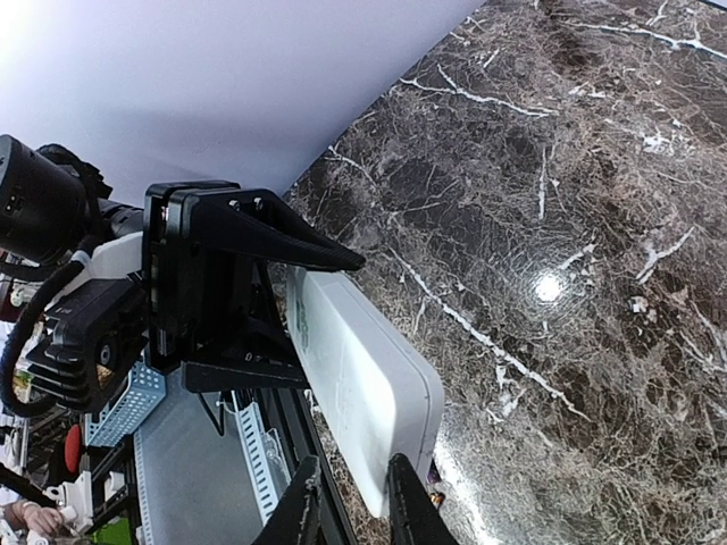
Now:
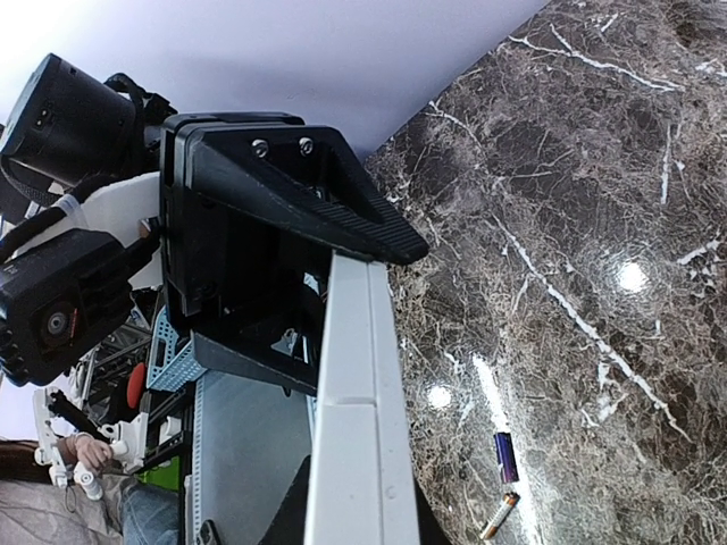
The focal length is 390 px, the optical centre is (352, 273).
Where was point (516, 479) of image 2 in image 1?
[438, 479]
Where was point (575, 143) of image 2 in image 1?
[460, 174]
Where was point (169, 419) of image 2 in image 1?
[112, 474]
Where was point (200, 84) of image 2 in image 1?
[115, 143]
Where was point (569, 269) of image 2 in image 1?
[461, 288]
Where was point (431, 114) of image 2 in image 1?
[330, 158]
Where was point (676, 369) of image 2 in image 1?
[567, 361]
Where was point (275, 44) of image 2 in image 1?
[183, 102]
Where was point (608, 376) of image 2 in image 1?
[505, 376]
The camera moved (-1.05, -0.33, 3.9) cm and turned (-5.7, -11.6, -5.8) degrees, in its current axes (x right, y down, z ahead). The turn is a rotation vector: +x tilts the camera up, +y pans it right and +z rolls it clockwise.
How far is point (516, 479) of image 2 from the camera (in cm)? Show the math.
In image 1: (438, 479)
Lens distortion: too large to triangulate
Estimated depth ≈ 25.9 cm
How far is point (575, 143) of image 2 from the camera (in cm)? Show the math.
In image 1: (460, 174)
Lens distortion: too large to triangulate
Estimated depth ≈ 33.3 cm
